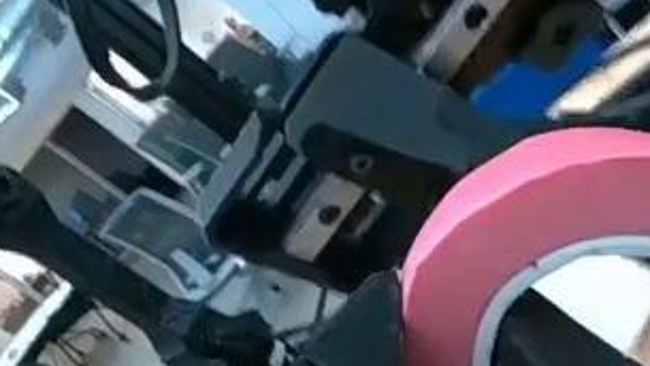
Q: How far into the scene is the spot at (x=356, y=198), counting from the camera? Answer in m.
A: That's 0.17 meters.
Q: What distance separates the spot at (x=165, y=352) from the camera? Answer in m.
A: Depth: 0.76 meters.
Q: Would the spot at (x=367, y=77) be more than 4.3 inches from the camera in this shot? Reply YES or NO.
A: YES
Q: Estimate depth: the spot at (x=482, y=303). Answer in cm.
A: 9 centimeters, roughly.
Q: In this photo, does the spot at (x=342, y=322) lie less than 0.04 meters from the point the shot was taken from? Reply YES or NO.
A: NO
